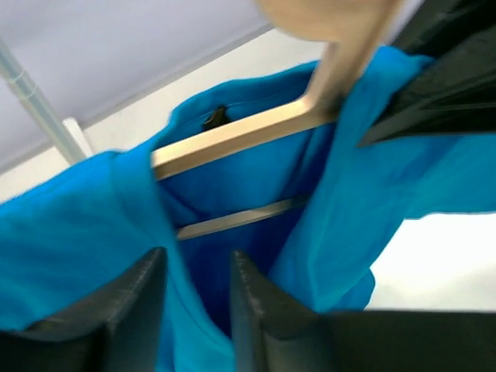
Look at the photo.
Say whether the arm needs to shift left or right to align with the t-shirt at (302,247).
=> right
Would moving the gripper 0.01m in its pointing direction leave it still before the t-shirt?
=> yes
